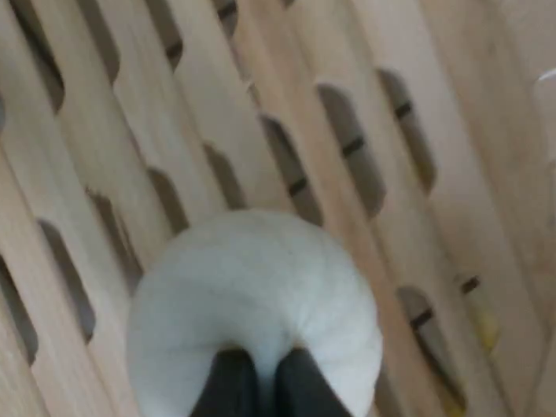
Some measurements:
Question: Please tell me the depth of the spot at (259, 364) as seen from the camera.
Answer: 4.3 inches

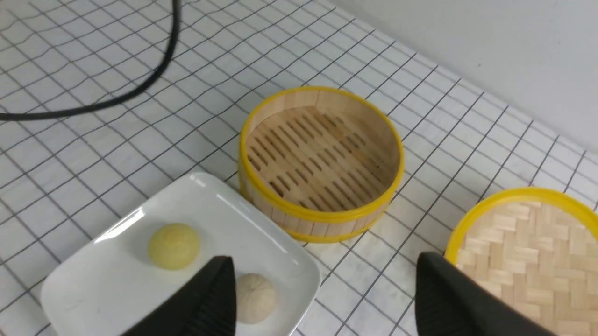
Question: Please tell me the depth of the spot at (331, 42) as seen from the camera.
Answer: 31.7 inches

